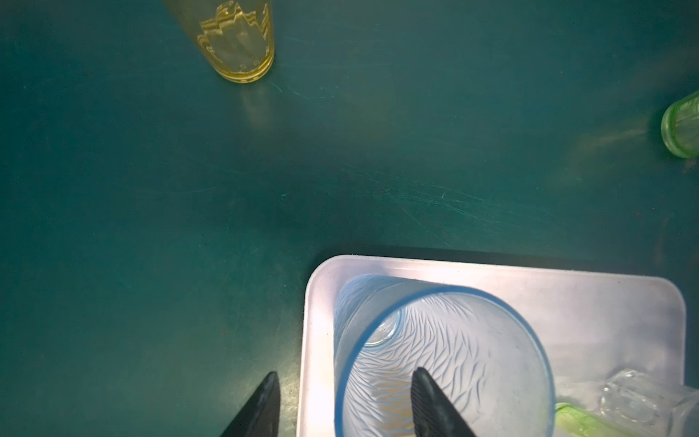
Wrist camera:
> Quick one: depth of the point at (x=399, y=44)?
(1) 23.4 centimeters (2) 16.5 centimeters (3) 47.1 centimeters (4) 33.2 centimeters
(1)
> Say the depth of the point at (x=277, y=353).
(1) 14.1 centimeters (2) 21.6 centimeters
(2)
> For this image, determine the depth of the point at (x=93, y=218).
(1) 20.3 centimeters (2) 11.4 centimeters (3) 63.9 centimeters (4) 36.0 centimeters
(1)
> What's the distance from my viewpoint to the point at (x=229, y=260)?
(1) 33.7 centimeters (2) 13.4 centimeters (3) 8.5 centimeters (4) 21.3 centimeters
(4)
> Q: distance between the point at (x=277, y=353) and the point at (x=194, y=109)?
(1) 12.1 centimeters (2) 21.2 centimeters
(2)
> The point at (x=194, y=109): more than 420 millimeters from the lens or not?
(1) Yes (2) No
(2)
